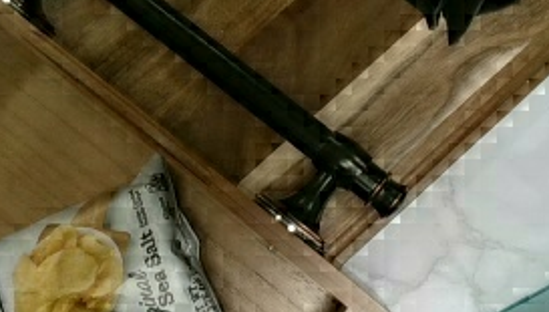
(1) How far is point (119, 111) from point (282, 121)? (Unit: millimeters) Leave out the unit.
Solution: 92
(2) hey which is further back, point (119, 111) or point (292, 274)
Solution: point (292, 274)
(3) What's the distance to the long black bar handle @ (208, 69) from the camera position? (Unit: millimeters) Leave out the unit.
Solution: 378
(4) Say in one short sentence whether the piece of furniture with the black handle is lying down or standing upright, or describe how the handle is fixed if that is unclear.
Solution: The handle is fixed to a wooden panel by a flared black mount.
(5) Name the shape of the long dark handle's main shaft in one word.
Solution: Cylindrical
(6) Say how far the long black bar handle @ (208, 69) is from point (190, 45). (Unit: millimeters) Leave out the unit.
Solution: 18
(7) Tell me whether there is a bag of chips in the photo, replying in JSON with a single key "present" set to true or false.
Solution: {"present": true}
